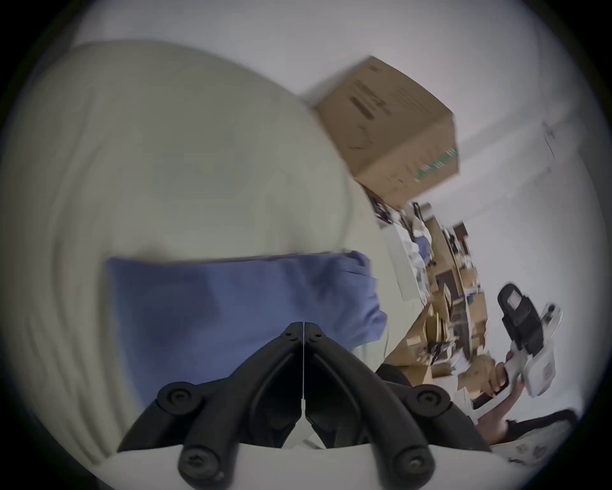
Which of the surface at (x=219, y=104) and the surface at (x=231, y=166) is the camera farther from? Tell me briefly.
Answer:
It's the surface at (x=219, y=104).
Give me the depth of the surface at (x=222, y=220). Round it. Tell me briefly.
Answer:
It's about 0.22 m away.
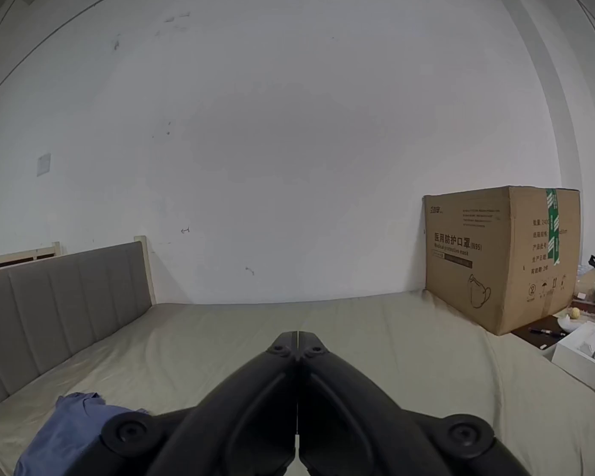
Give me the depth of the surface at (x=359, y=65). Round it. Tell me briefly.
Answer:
It's about 1.08 m away.
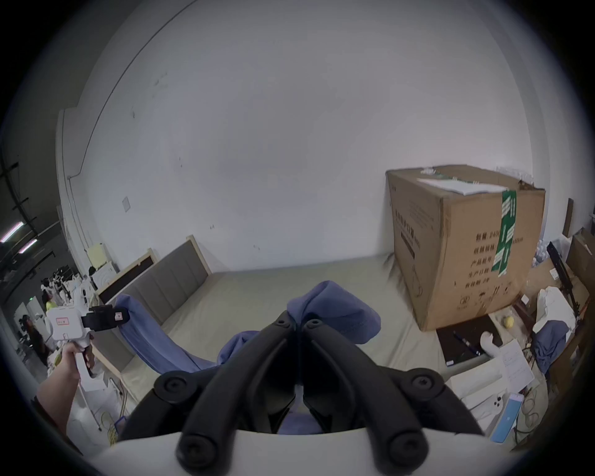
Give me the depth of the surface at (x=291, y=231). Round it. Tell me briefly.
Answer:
It's about 1.13 m away.
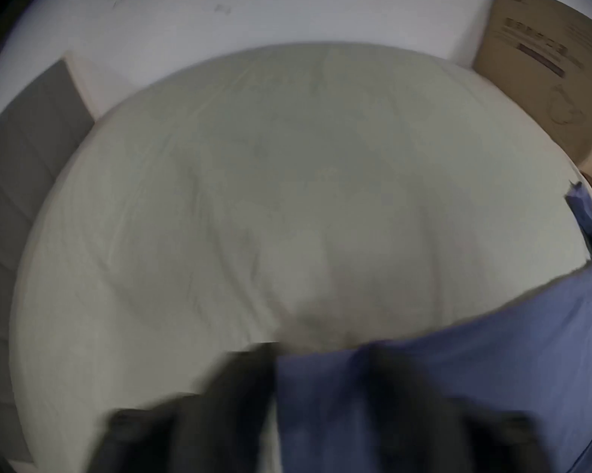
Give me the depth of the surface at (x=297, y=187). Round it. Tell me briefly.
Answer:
It's about 0.16 m away.
